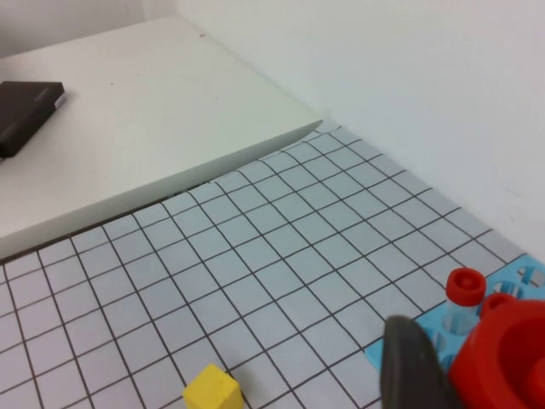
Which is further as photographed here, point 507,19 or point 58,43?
point 58,43

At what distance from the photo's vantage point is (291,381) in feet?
1.523

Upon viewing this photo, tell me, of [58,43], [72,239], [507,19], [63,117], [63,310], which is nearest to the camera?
[507,19]

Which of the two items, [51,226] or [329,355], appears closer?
[329,355]

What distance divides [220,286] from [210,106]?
0.421 meters

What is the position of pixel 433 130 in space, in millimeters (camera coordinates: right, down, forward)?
(194, -93, 601)

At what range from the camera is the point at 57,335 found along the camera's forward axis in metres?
0.515

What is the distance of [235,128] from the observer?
82.1 cm

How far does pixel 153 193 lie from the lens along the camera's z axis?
0.738 meters

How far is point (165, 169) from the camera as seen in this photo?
75.0cm

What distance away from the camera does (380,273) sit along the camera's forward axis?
1.795 feet

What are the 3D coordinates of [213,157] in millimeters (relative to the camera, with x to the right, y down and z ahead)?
(-78, -80, 764)

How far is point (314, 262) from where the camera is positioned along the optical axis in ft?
1.865

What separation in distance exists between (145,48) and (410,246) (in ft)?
2.448

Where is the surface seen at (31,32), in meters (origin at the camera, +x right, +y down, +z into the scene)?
(-0.522, -0.397, 1.152)

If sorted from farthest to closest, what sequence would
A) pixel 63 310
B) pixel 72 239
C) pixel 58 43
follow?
pixel 58 43 → pixel 72 239 → pixel 63 310

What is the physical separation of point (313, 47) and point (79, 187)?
39.1 cm

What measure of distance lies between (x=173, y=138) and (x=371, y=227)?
36.6cm

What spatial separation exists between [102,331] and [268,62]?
555 mm

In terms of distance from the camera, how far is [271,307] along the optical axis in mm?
527

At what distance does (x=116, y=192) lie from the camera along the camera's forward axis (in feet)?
2.350

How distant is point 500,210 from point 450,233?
57 millimetres

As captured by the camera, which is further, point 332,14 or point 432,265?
point 332,14
